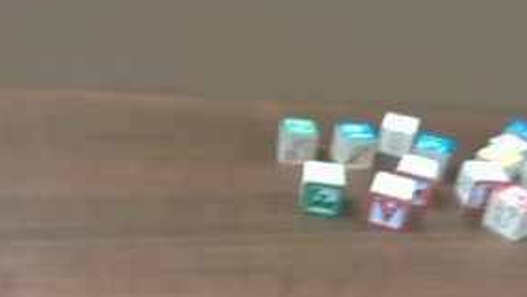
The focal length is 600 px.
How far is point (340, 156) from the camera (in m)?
0.527
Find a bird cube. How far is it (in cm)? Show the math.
Position in the image: (513, 210)
Edge pixels: (501, 236), (525, 190)
Size in pixels = √((525 - 501)² + (236 - 190)²) = 52 px
Real size ≈ 4.0 cm
Distance from the camera = focal length × real size / size in pixels = 600 × 4.0 / 52 = 46.2 cm
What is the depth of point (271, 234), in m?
0.433
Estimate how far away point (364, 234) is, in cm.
44.8
